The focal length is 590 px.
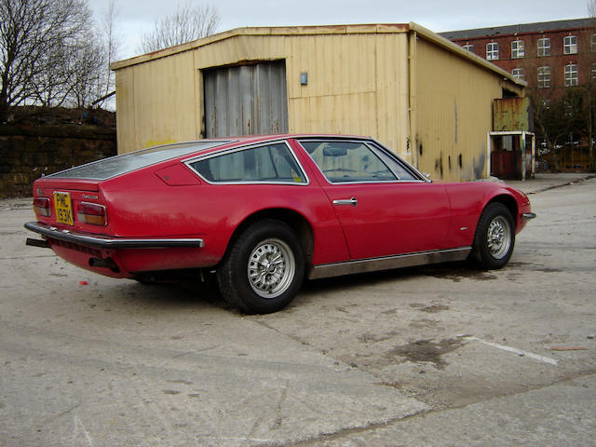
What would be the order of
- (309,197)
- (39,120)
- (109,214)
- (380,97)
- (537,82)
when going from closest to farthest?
(109,214), (309,197), (380,97), (39,120), (537,82)

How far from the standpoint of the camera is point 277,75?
14828 millimetres

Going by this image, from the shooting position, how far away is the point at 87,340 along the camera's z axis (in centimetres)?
365

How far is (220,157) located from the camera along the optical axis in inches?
164

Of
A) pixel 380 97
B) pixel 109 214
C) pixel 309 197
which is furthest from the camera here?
pixel 380 97

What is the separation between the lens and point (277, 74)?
48.6 feet

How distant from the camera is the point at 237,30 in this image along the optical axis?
14469 mm

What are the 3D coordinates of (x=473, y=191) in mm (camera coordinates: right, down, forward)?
(1621, -297, 5484)

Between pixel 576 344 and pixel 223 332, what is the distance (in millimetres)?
2137

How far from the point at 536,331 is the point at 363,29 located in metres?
11.0

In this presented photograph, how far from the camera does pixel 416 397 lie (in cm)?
274

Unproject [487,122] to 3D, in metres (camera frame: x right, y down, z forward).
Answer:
(6.56, -3.50, 20.56)

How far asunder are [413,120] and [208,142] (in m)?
9.44

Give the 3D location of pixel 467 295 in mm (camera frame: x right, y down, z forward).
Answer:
(1351, 577, 4746)

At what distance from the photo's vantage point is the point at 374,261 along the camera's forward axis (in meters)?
4.80

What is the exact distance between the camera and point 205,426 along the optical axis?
7.99ft

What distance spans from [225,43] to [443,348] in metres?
13.0

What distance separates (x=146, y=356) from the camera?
10.9 ft

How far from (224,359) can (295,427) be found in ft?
3.04

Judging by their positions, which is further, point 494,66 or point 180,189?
point 494,66

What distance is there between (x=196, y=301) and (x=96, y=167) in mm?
1275

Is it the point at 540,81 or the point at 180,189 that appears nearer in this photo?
the point at 180,189

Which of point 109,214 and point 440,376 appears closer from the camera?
point 440,376
